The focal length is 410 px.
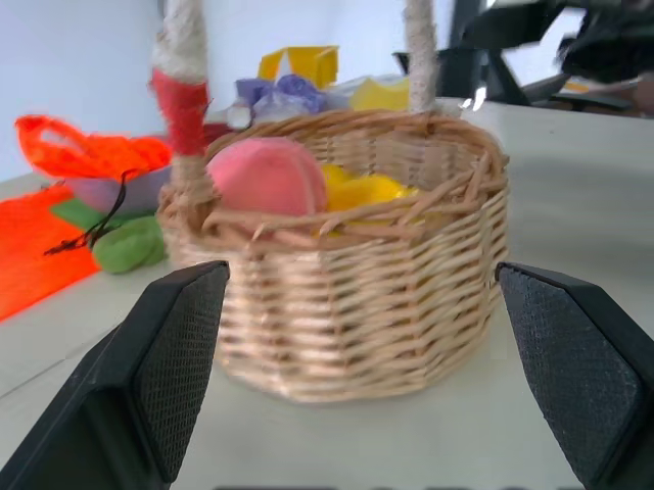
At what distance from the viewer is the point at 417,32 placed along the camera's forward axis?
25.8cm

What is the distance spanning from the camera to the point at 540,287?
0.084 m

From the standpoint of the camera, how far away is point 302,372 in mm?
193

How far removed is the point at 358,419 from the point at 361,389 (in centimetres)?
1.7

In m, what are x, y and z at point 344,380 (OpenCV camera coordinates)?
(0.008, 0.064, 0.195)

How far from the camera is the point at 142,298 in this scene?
0.248ft

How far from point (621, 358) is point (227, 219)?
141mm

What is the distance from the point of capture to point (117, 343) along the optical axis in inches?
2.54

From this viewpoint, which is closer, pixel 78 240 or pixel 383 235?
pixel 383 235

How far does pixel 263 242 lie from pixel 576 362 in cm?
11.9

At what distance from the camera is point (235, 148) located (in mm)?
205

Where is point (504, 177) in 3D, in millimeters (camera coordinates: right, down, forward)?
(86, -35, 197)

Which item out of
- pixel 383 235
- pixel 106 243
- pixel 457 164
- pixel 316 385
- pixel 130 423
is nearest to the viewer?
pixel 130 423

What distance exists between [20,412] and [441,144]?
11.95 inches

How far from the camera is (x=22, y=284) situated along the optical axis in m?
0.322

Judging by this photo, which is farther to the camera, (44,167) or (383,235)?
(44,167)

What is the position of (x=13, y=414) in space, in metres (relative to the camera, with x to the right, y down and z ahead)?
(-0.173, 0.093, 0.219)

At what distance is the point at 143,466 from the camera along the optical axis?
6.4 centimetres

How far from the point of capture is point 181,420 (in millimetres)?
73

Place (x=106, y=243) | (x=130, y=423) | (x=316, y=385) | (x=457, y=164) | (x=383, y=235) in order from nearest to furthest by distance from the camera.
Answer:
1. (x=130, y=423)
2. (x=383, y=235)
3. (x=316, y=385)
4. (x=457, y=164)
5. (x=106, y=243)

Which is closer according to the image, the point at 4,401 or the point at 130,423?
the point at 130,423

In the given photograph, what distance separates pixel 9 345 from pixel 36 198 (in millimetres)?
253

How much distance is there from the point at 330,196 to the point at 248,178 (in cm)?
7.1
